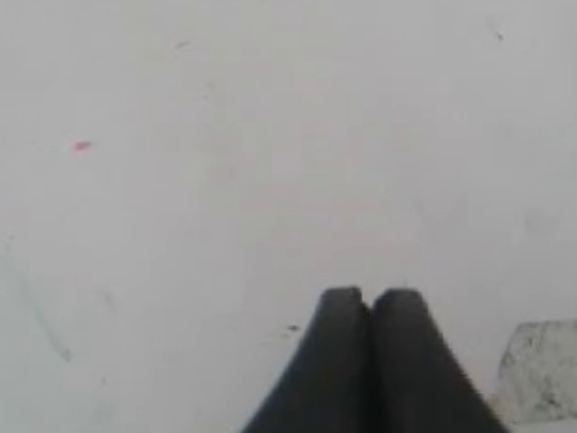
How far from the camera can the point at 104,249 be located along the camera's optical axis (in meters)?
0.187

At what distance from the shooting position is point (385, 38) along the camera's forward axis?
21.8 cm

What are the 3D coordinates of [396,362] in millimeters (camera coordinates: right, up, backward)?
(11, -15, -97)

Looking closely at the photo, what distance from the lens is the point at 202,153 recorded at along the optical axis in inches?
7.78

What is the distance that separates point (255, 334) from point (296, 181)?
0.034 metres

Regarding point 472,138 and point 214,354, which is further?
point 472,138

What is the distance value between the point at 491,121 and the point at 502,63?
17 millimetres

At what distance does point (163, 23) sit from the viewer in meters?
0.205

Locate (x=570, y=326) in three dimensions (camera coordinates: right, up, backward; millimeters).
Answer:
(62, -24, -206)

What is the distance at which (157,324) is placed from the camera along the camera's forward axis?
7.27 inches

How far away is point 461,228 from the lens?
0.207 metres

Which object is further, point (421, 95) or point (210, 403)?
point (421, 95)

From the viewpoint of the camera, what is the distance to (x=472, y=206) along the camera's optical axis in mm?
210

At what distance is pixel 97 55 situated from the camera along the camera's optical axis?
0.199 meters

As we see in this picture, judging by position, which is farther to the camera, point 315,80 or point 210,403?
point 315,80

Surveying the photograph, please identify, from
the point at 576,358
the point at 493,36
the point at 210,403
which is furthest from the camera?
the point at 493,36

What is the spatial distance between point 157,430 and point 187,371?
0.45 inches

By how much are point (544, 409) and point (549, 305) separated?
22 mm

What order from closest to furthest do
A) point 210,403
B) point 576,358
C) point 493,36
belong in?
point 210,403
point 576,358
point 493,36

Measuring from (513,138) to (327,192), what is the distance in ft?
0.164

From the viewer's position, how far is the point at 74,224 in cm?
18.7

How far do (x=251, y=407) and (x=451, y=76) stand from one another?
0.298 ft

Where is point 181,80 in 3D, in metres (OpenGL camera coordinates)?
(-0.023, 0.030, -0.202)
